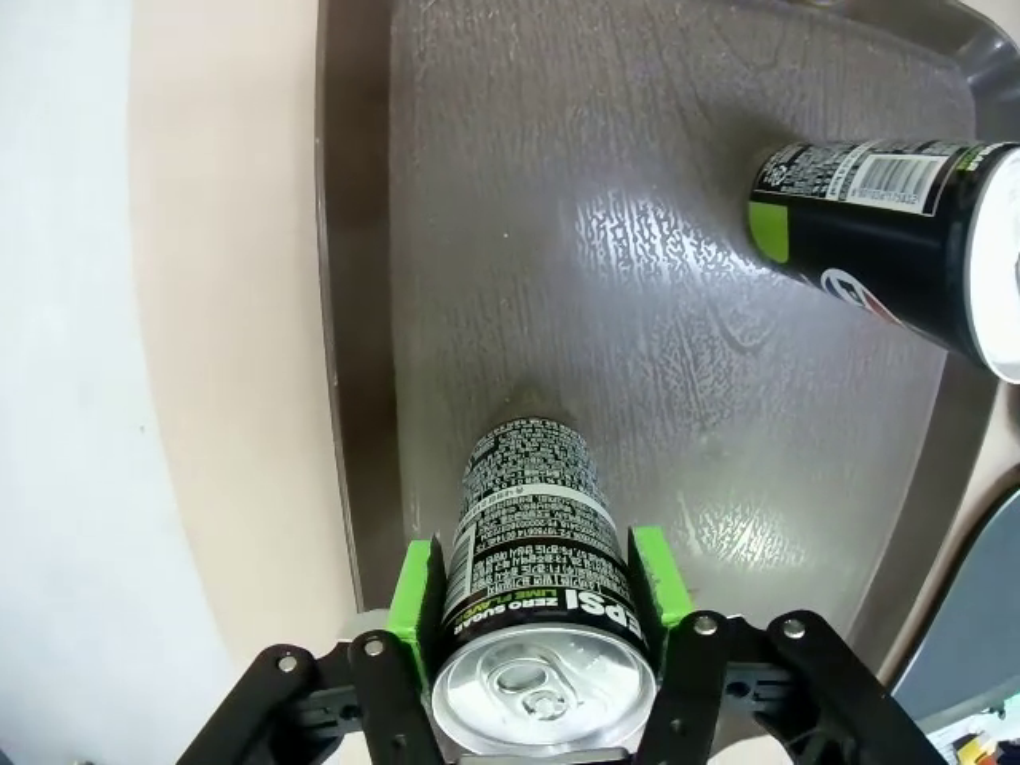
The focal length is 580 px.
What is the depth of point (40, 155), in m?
0.172
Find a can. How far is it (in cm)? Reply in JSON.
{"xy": [544, 676], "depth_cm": 10.6}
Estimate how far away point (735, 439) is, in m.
0.226
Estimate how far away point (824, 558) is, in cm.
25.6
